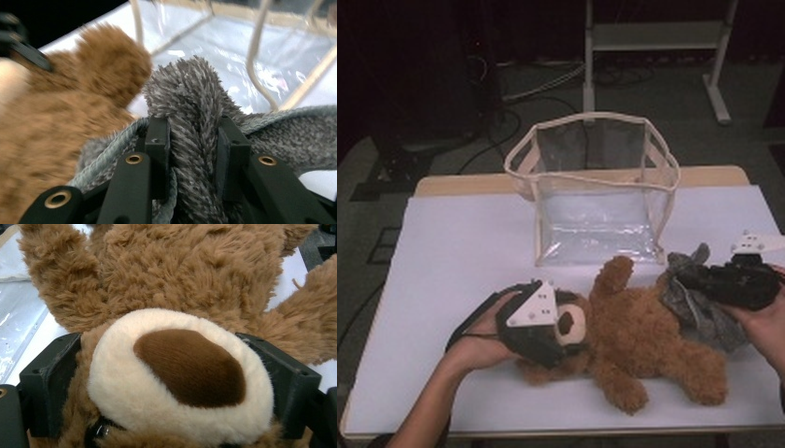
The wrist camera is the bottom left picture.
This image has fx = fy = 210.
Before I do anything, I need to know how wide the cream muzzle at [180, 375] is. roughly 6.0 cm
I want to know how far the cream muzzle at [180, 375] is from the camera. roughly 6.5 cm
